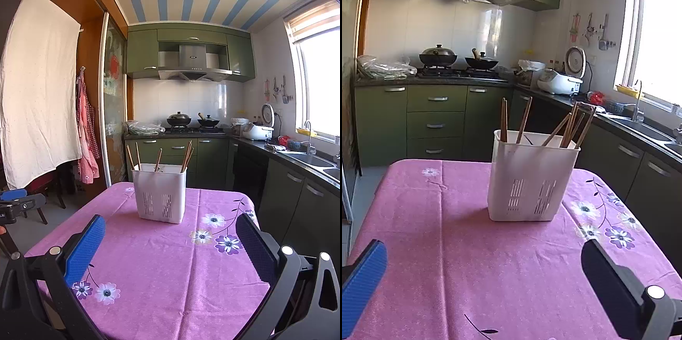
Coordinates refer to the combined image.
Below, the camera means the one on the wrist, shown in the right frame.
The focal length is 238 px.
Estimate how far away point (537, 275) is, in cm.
33.6
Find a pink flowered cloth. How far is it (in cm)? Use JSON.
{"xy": [486, 283], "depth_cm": 31.5}
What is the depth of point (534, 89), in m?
1.71
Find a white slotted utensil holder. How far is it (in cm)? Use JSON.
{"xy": [530, 180], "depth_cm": 39.9}
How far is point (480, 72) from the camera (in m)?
2.00
